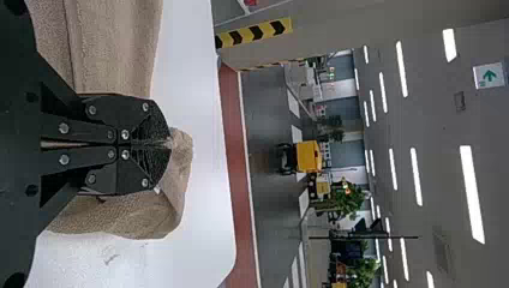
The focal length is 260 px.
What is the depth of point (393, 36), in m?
2.486
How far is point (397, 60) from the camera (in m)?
6.135
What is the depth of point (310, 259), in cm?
664.6
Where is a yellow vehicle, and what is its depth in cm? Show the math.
Position in the image: (301, 155)
Edge pixels: (299, 143), (302, 171)
Apparent size = √((302 - 299)² + (171 - 143)²) = 28 px
Physical size ≈ 52.0 cm
Distance = focal length · physical size / apparent size = 260 · 52.0 / 28 = 482.9 cm
